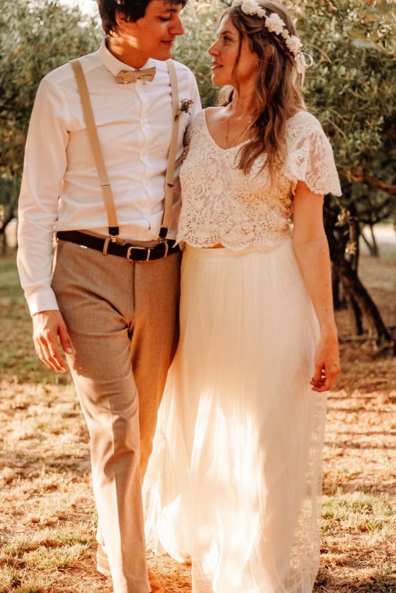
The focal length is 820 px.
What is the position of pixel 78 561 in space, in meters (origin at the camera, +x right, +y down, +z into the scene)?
(-0.68, 1.50, 4.65)

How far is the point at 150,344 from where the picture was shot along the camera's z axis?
3.81m

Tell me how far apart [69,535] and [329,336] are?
2.36m

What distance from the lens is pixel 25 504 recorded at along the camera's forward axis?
5813 mm

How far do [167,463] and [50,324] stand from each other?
1.28 meters

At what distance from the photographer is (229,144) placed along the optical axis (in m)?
3.80

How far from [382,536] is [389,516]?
455 mm

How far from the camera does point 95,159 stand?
3.58 m

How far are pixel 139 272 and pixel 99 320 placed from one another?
30 centimetres

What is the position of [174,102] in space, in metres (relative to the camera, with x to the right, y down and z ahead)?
(-0.11, -0.91, 3.86)

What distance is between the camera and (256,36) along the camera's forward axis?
12.2 ft

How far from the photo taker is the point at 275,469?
12.2 ft

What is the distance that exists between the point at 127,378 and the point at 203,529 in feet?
2.82

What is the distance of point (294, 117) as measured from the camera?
146 inches

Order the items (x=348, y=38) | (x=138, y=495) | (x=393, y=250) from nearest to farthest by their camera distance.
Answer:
(x=138, y=495) < (x=348, y=38) < (x=393, y=250)

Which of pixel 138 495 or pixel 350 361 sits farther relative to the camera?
pixel 350 361

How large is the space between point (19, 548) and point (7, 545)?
0.11 m

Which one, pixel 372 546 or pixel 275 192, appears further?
pixel 372 546

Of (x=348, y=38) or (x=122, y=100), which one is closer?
(x=122, y=100)

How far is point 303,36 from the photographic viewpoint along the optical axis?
356 inches

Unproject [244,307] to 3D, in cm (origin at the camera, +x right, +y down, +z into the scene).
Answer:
(21, 5, 377)

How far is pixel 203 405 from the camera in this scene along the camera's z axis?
3918 millimetres

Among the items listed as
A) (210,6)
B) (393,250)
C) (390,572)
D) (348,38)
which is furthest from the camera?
(393,250)
